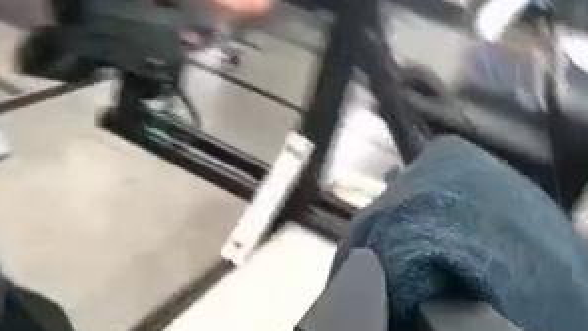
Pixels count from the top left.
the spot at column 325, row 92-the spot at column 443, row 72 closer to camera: spot at column 325, row 92
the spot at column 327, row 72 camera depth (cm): 65
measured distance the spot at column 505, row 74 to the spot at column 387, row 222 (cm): 115
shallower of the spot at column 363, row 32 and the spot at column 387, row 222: spot at column 387, row 222
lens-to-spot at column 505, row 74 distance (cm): 118
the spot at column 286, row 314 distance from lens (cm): 62
